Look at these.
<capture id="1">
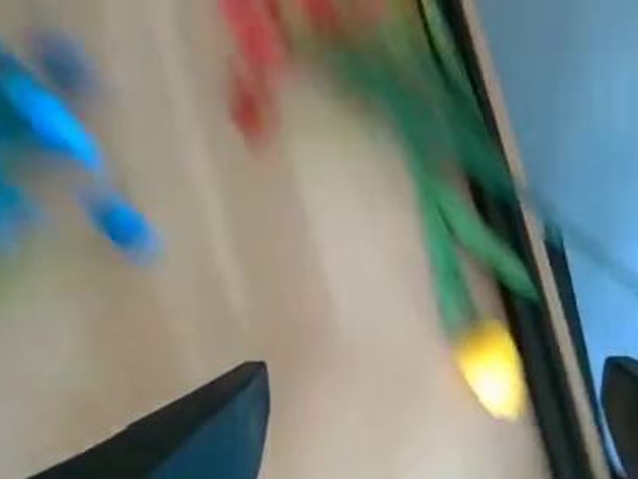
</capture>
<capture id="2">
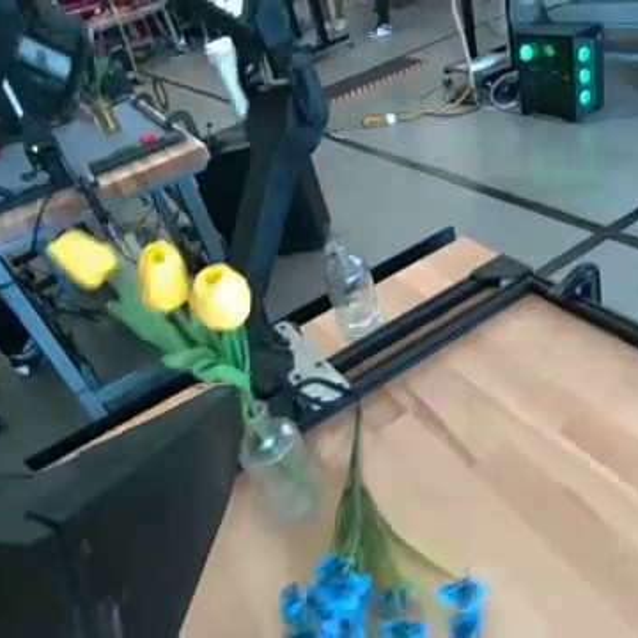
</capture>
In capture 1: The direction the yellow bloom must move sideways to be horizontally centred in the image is left.
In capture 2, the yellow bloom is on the left.
